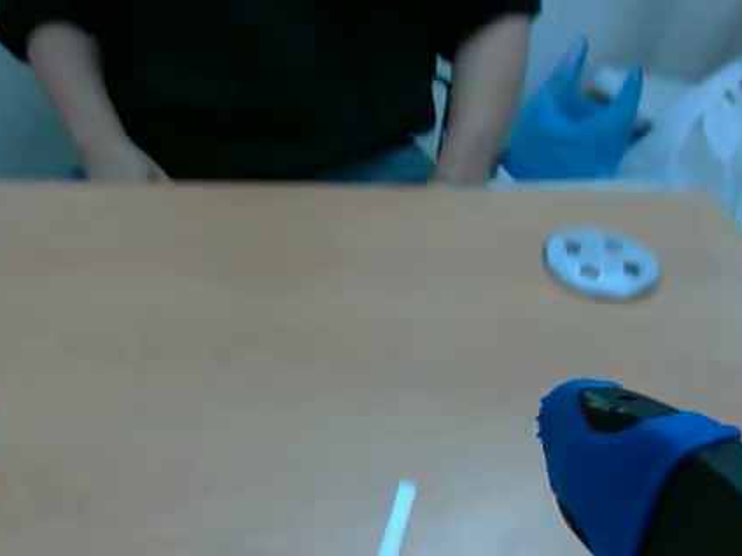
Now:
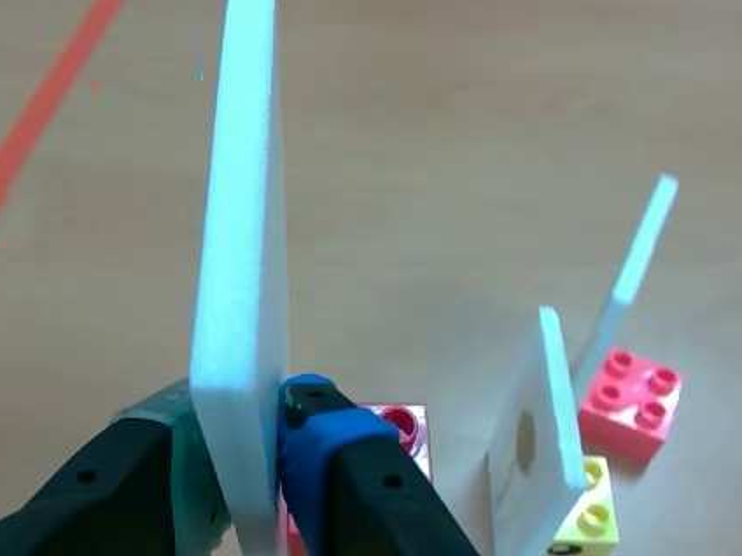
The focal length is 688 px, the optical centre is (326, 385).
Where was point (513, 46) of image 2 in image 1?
[296, 294]
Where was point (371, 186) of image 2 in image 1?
[162, 451]
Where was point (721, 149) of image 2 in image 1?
[485, 385]
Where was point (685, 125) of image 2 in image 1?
[452, 363]
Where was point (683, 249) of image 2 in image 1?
[460, 490]
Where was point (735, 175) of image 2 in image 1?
[499, 410]
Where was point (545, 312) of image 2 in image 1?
out of view
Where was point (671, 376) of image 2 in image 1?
out of view
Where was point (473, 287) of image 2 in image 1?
[266, 555]
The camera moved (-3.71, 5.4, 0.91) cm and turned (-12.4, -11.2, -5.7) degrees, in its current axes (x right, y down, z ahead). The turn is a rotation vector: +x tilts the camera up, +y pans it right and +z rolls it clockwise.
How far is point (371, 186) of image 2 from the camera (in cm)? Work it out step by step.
Match in image 1: (162, 451)
Lens distortion: small
Without the rotation = (162, 451) rotated by (12.4, 11.2, 5.7) degrees = (301, 292)
Disparity in y = 292 - 186 = 106 px
Pixels from centre = 292 - 385 = -93 px
Depth = (focal length × move down - pixels from centre × move ahead) / disparity = (688 × 5.4 - (-93) × 0.91) / 106 = (3715.2 - (-84.63)) / 106 = 3799.83 / 106 = 35.8 cm
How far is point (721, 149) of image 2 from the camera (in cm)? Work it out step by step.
Match in image 1: (485, 385)
Lens distortion: too large to triangulate
Depth by eye ≈ 35.7 cm
